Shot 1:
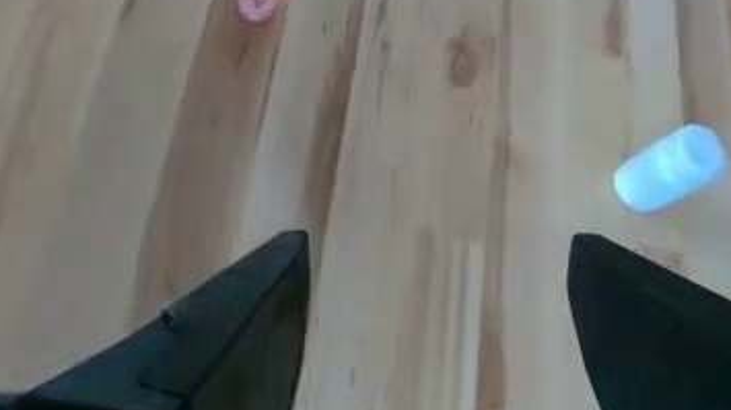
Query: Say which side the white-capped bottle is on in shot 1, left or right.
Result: right
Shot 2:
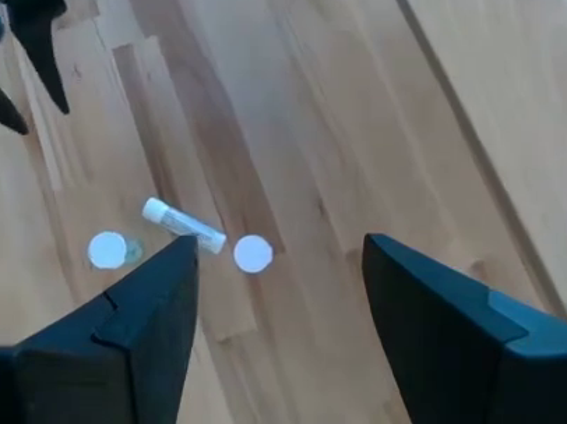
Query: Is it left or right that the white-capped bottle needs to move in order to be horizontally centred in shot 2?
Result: right
